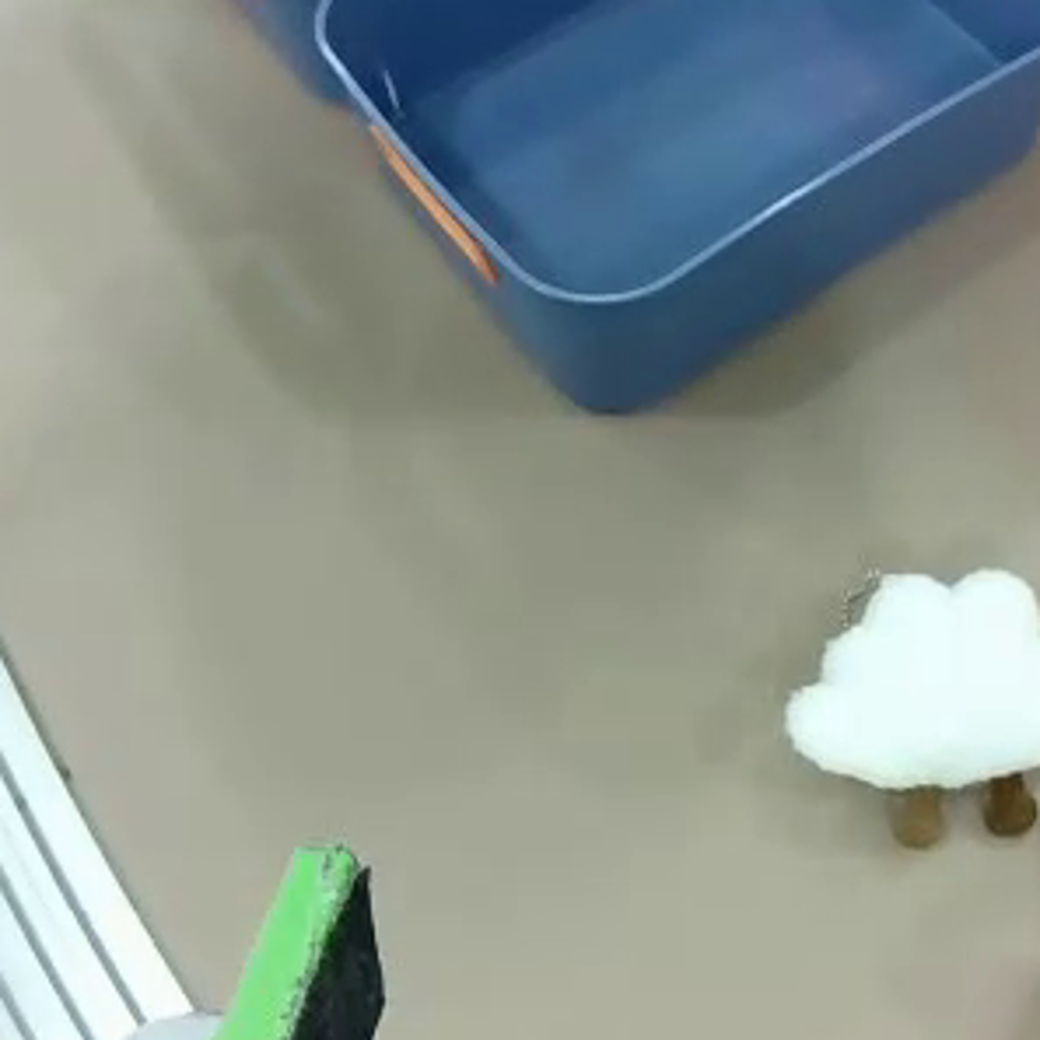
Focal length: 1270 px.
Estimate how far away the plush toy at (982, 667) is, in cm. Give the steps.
Real size: about 8.6 cm
Opposite edges: (886, 790), (1036, 600)
Apparent size = sqrt((1036 - 886)^2 + (790 - 600)^2) = 242 px
Depth = focal length * real size / apparent size = 1270 * 8.6 / 242 = 45.1 cm
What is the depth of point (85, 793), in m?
0.439
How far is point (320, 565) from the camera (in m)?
0.471
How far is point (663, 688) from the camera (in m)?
0.456
